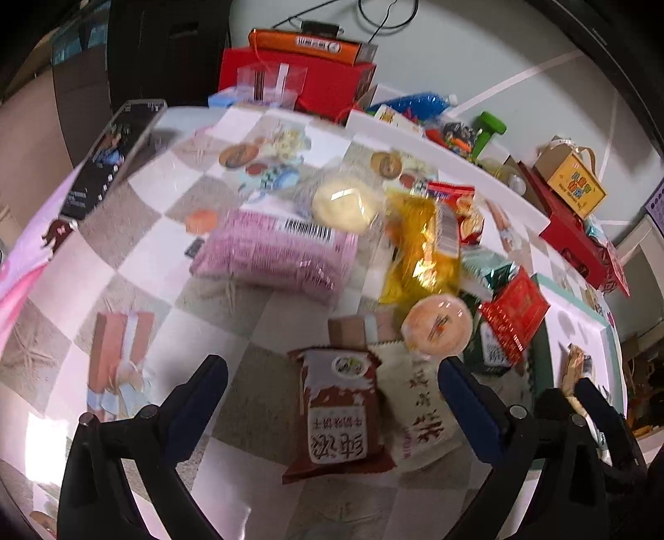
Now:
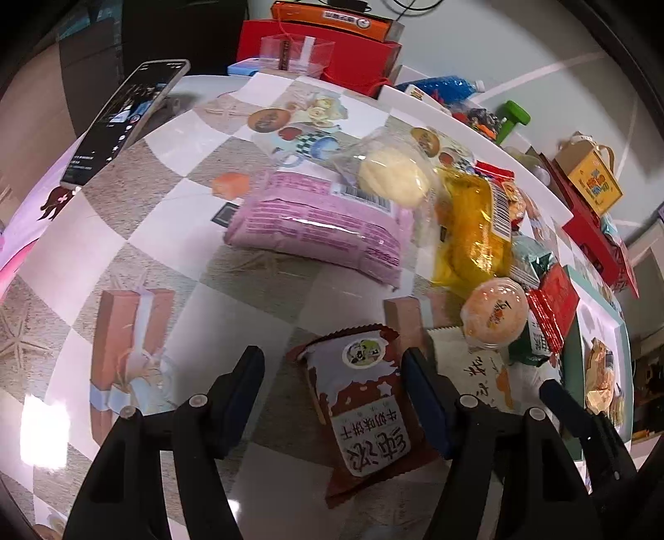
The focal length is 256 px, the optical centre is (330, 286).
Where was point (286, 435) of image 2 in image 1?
[240, 433]
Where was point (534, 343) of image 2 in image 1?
[488, 354]
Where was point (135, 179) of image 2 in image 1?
[121, 217]
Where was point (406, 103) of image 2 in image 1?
[372, 127]
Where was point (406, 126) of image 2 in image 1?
[368, 151]
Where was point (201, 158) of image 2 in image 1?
[177, 197]
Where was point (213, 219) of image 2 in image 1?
[186, 252]
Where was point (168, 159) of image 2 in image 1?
[149, 198]
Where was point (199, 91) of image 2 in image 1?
[179, 127]
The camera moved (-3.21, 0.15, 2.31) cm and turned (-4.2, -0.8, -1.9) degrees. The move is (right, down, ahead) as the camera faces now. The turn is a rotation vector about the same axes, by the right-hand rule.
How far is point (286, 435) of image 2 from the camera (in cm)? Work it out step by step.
Match in image 1: (240, 433)
Lens distortion: too large to triangulate
Estimated depth ≈ 10.9 cm
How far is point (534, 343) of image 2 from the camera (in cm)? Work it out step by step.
Match in image 1: (488, 354)
Lens distortion: too large to triangulate
Estimated depth ≈ 14.6 cm
